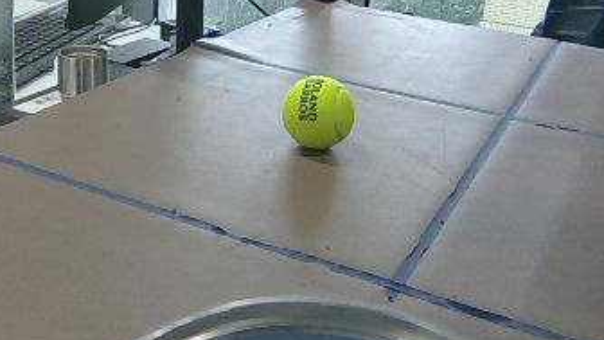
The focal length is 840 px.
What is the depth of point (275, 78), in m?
1.009
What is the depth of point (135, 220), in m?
0.633
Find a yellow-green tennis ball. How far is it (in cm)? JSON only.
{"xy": [320, 103], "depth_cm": 77.0}
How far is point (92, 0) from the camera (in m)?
1.108
